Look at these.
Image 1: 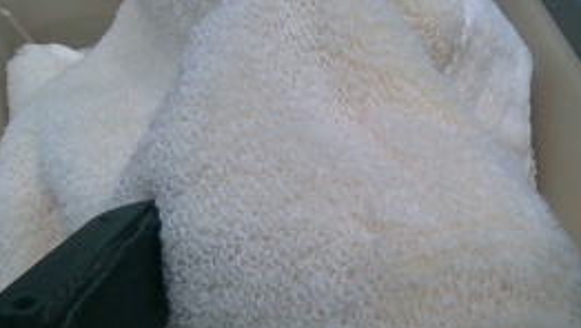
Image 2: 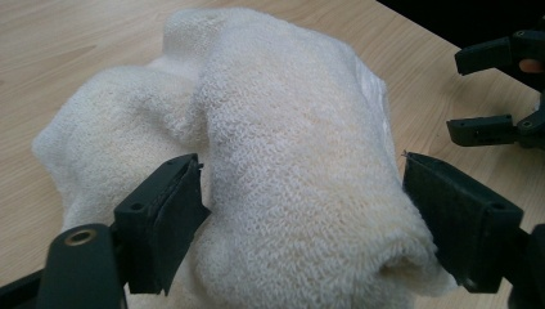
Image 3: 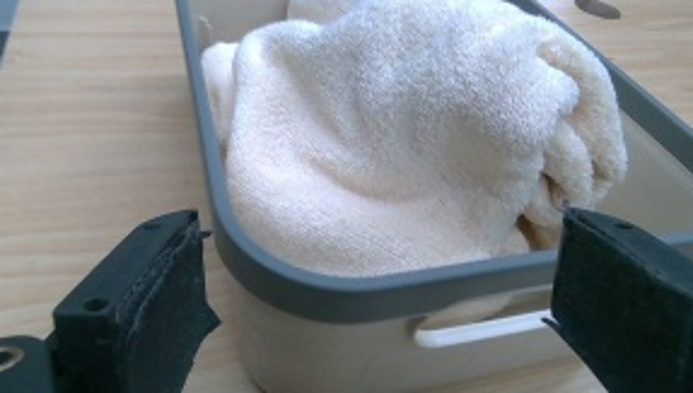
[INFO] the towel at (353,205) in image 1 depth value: 7.6 cm
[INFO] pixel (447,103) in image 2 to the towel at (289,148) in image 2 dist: 25.6 cm
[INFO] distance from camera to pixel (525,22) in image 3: 18.1 cm
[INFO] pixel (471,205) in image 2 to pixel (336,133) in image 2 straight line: 3.8 cm
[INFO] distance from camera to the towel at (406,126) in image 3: 19.4 cm
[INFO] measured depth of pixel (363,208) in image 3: 21.1 cm
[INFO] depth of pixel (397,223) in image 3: 20.6 cm
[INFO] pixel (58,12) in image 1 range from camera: 20.6 cm
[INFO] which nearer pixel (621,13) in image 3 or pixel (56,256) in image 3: Pixel (56,256) in image 3
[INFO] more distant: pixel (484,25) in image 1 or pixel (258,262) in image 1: Pixel (484,25) in image 1
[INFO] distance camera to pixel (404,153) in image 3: 20.2 cm
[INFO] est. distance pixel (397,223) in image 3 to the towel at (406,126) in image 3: 3.8 cm
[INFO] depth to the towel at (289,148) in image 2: 8.1 cm
